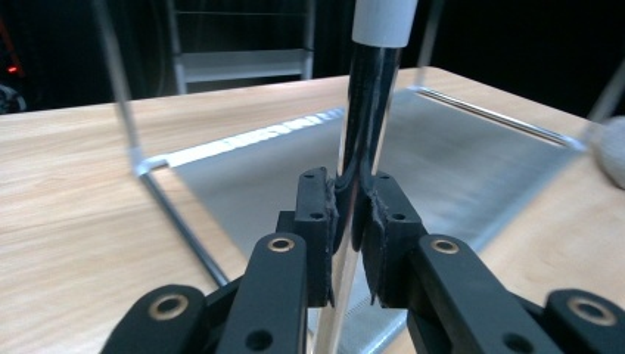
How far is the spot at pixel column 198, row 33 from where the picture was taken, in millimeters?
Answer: 1727
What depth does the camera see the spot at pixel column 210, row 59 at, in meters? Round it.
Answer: 1.68
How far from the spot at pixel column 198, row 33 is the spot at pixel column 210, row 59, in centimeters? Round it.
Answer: 18
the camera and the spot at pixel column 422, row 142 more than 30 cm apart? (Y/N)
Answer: Y
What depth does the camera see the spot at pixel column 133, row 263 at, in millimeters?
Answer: 221
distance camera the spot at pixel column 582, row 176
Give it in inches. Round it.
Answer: 15
